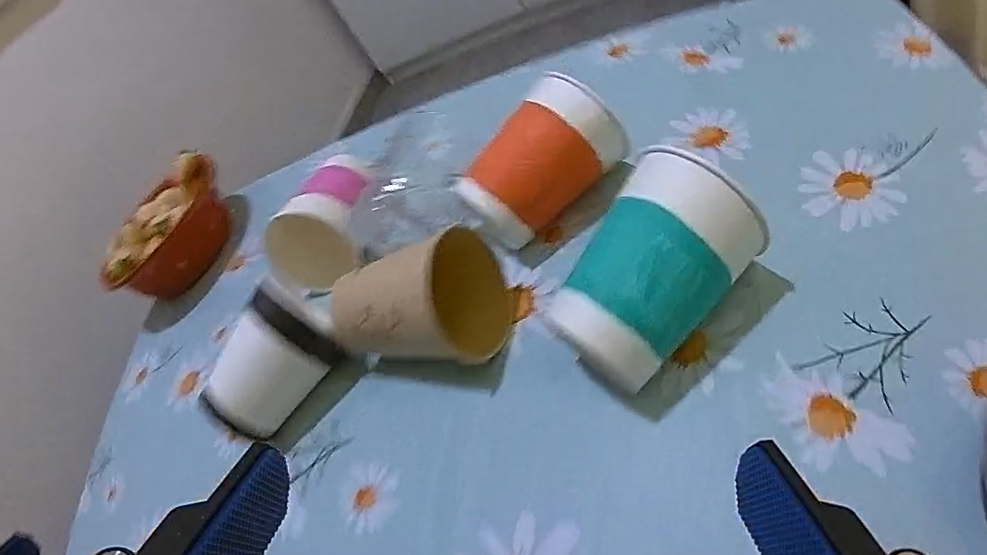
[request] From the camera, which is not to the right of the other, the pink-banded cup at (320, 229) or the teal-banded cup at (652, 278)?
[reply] the pink-banded cup
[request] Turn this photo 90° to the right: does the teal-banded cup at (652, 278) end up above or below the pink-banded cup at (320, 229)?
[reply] below
